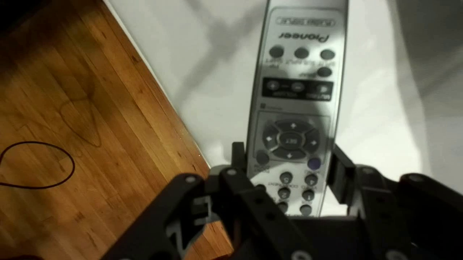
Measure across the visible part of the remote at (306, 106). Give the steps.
Real span ≈ 4.6 cm
Opposite edges: (252, 99), (338, 110)
Span in the image = √((338 − 252)² + (110 − 99)²) = 87 px
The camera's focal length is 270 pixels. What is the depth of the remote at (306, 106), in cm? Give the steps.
Depth = focal length × real span / span in the image = 270 × 4.6 / 87 = 14.3 cm
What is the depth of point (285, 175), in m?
0.146
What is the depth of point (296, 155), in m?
0.143
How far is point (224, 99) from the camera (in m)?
0.260
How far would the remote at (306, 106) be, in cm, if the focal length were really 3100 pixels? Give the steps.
Depth = focal length × real span / span in the image = 3100 × 4.6 / 87 = 163.9 cm
